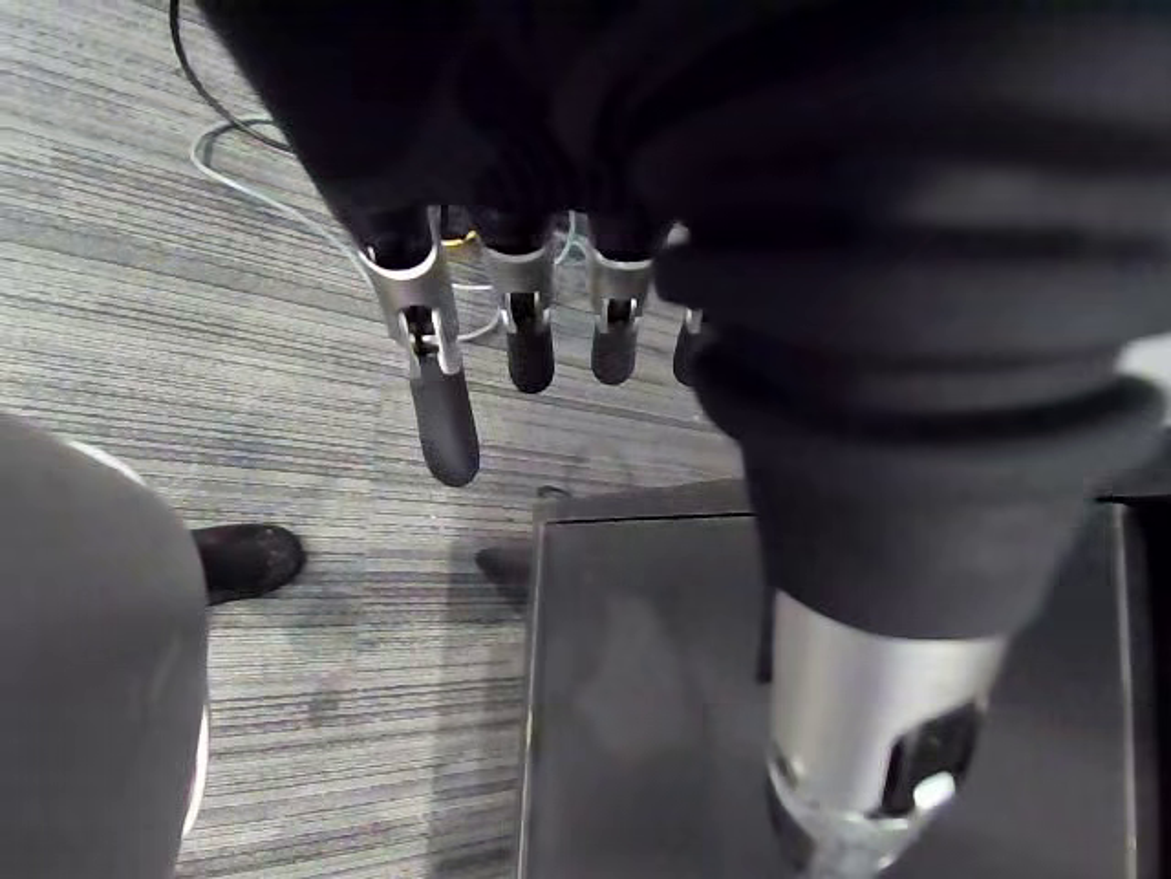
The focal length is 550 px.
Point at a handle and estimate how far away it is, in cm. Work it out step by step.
Location: (449, 440)
Edge pixels: (417, 427), (472, 416)
Apparent size = √((472 − 417)² + (427 − 416)²) = 56 px
Physical size ≈ 1.5 cm
Depth = focal length × physical size / apparent size = 550 × 1.5 / 56 = 14.7 cm
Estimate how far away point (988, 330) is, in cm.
5.2
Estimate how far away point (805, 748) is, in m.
0.076
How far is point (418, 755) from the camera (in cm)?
57.2
